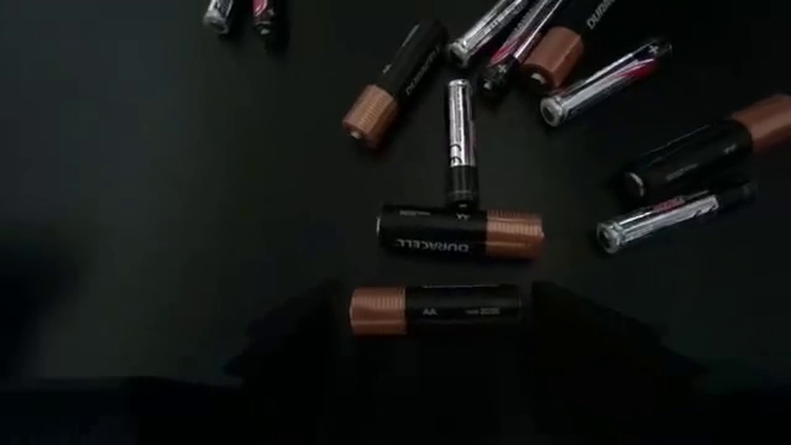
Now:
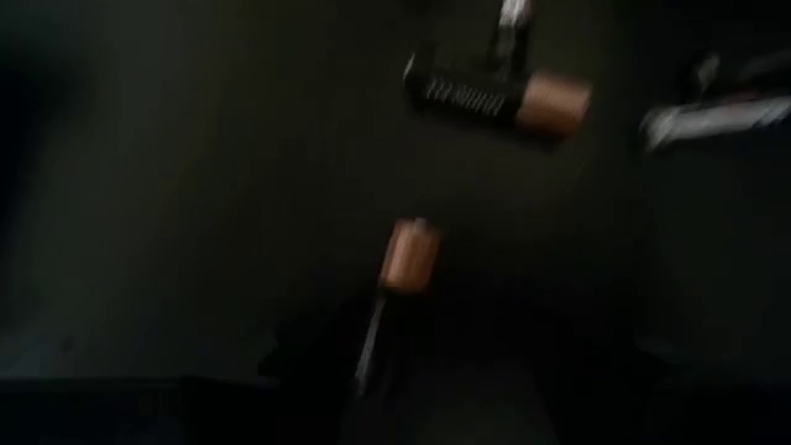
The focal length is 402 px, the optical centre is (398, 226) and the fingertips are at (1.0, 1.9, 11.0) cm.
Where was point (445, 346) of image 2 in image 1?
out of view
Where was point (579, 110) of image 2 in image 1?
[537, 235]
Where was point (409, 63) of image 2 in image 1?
[378, 223]
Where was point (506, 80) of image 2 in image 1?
[467, 221]
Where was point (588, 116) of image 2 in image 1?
[549, 235]
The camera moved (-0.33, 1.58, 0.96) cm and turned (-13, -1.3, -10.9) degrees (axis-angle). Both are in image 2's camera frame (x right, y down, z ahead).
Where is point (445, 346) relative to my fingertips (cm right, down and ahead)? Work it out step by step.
In image 1: out of view, so can't triangulate
Depth ≈ 11.9 cm
Right of the camera = (x − centre x) × depth / focal length = (445 − 398) × 11.9 / 402 = 1.4 cm
Down from the camera = (y − centre y) × depth / focal length = (346 − 226) × 11.9 / 402 = 3.6 cm
From the fingertips = (right, down, depth) − fingertips = (1.4, 3.6, 11.9) − (1.0, 1.9, 11.0) = (0.4, 1.7, 0.9) cm
Between the fingers? no
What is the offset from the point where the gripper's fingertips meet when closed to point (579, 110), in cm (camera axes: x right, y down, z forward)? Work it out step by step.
In image 1: (537, 235)
Lens distortion: small
Corrected for the turn = (537, 235) rotated by (13, 1.3, 10.9) degrees = (554, 171)
Disparity in y = 171 − 110 = 61 px
Pixels from centre = 171 − 226 = -55 px
Depth = (focal length × move down − pixels from centre × move ahead) / disparity = (402 × 1.58 − (-55) × 0.96) / 61 = (635.16 − (-52.8)) / 61 = 687.96 / 61 = 11.3 cm
Right of the camera = (x − centre x) × depth / focal length = (579 − 398) × 11.3 / 402 = 5.1 cm
Down from the camera = (y − centre y) × depth / focal length = (110 − 226) × 11.3 / 402 = -3.3 cm
From the fingertips = (right, down, depth) − fingertips = (5.1, -3.3, 11.3) − (1.0, 1.9, 11.0) = (4.1, -5.2, 0.3) cm
Between the fingers? no
